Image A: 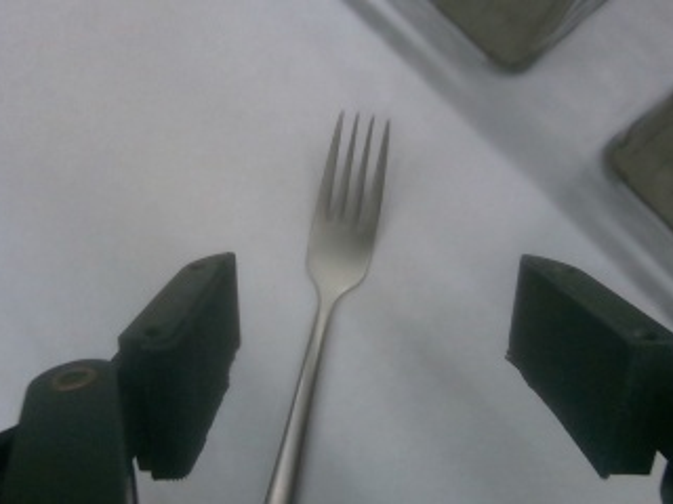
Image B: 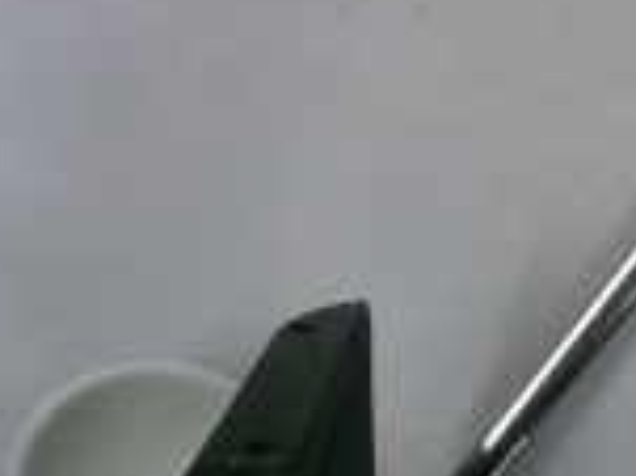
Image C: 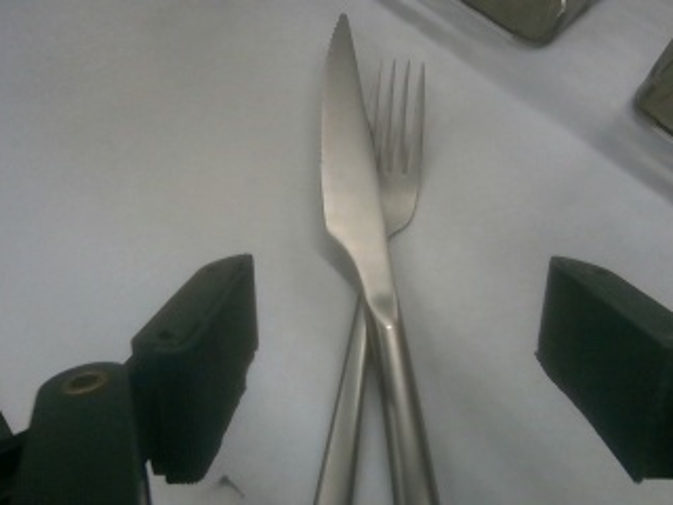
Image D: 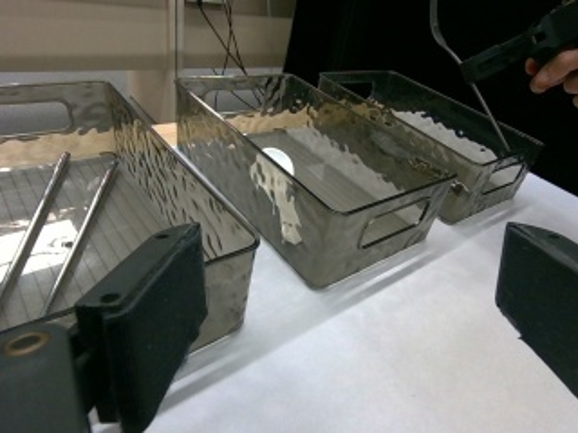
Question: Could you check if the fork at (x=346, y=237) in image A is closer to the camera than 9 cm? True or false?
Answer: false

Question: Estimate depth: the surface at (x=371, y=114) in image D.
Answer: It's 46.1 cm away.

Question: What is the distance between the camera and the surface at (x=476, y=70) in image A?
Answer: About 18.1 cm from the camera.

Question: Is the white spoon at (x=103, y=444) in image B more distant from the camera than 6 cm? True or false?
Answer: true

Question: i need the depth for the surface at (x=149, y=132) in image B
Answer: I'd say 16.5 cm.

